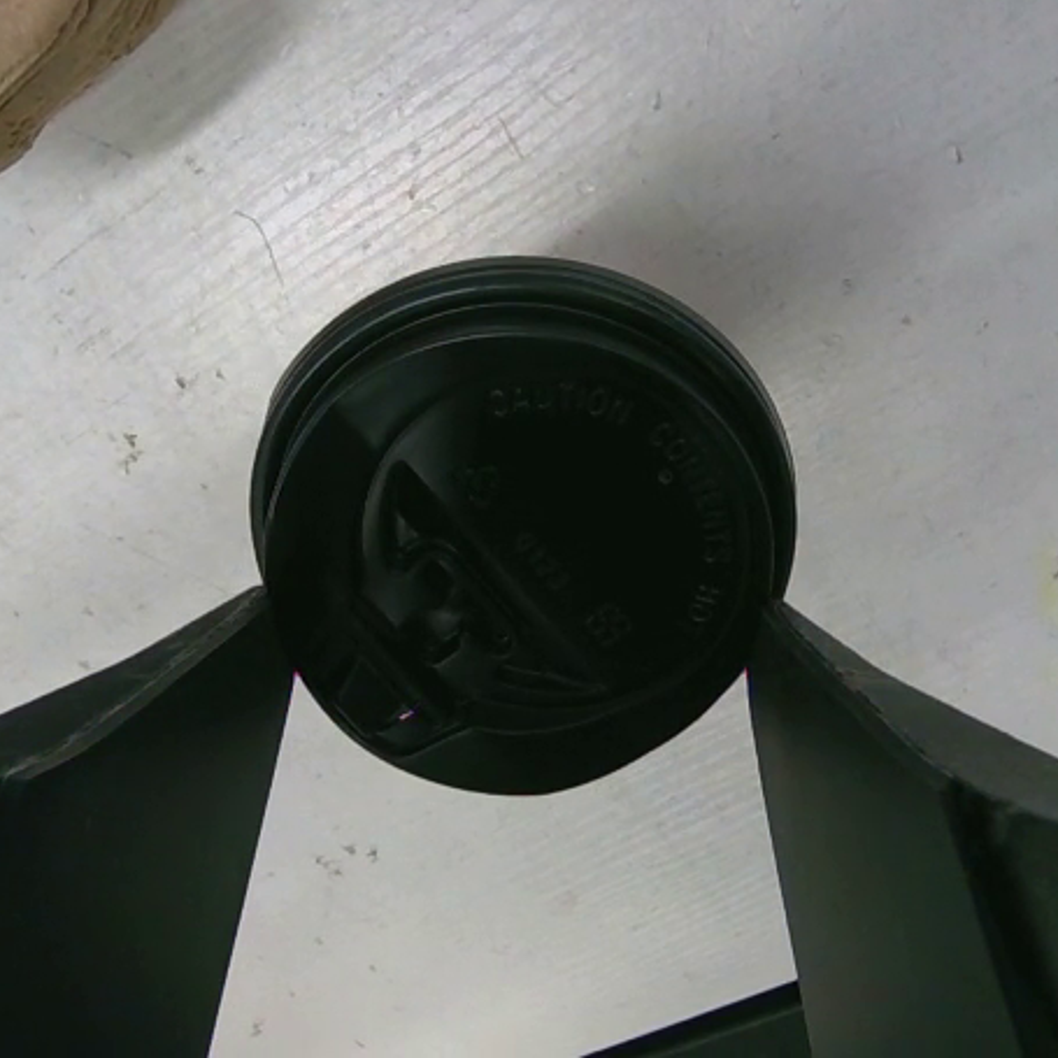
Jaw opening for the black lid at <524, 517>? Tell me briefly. Just about 8 cm.
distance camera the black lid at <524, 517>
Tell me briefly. 13 cm or so.
